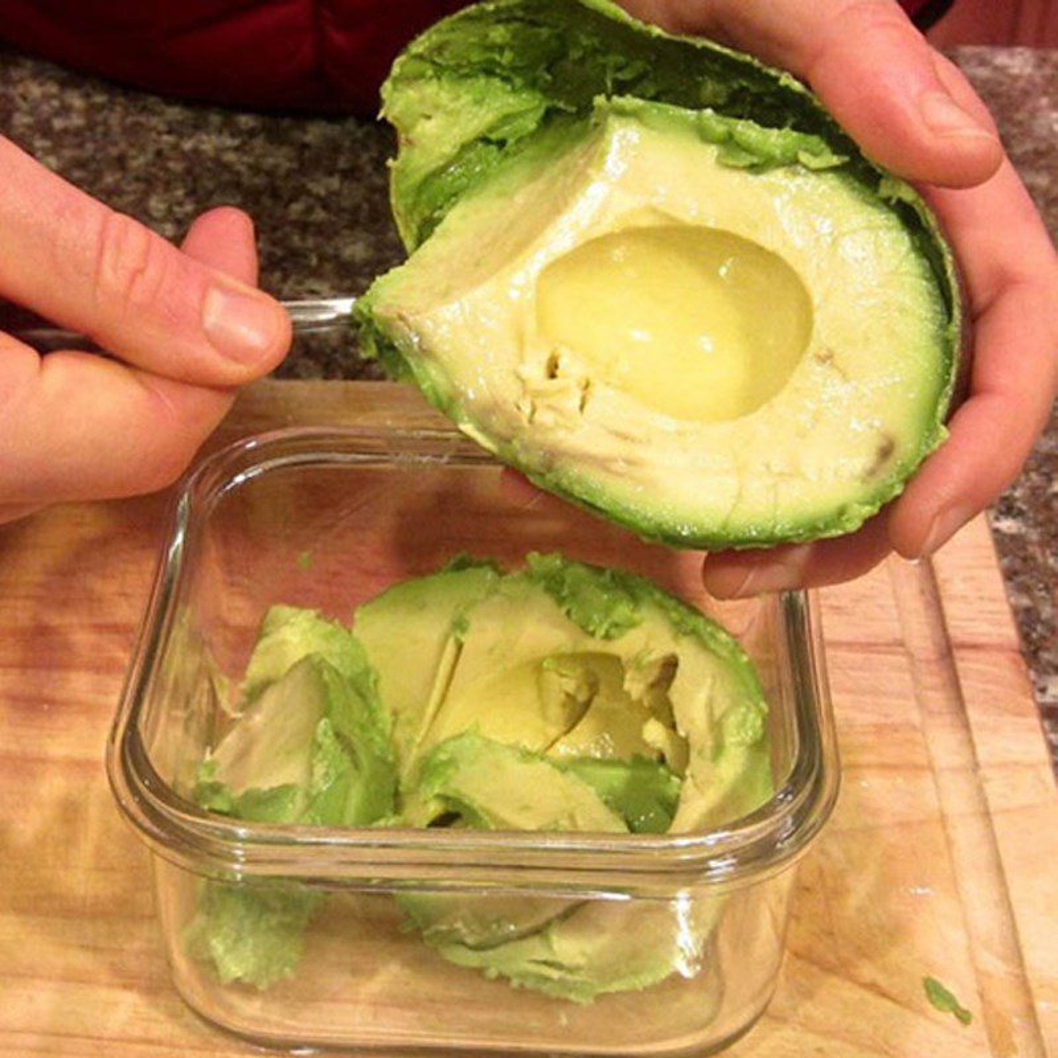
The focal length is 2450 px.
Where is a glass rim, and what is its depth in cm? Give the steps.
Pixel: (445, 848)
Edges: (138, 652), (810, 843)
Size in the image = √((810 − 138)² + (843 − 652)²) = 699 px
Physical size ≈ 12.3 cm
Distance = focal length × physical size / size in the image = 2450 × 12.3 / 699 = 43.1 cm
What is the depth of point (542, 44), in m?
0.44
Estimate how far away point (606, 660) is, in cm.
47.8
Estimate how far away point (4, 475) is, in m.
0.45
